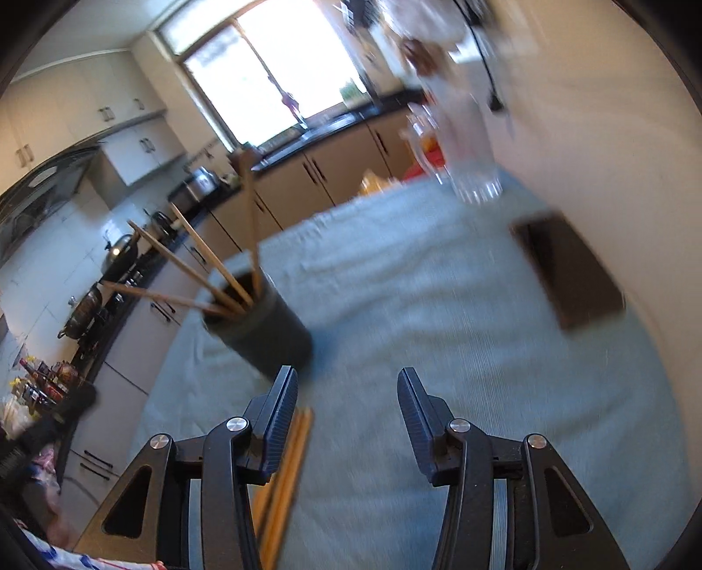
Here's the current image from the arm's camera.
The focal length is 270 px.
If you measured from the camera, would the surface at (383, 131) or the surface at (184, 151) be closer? the surface at (383, 131)
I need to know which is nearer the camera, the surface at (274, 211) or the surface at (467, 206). the surface at (467, 206)
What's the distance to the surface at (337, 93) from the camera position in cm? ~147.8 centimeters
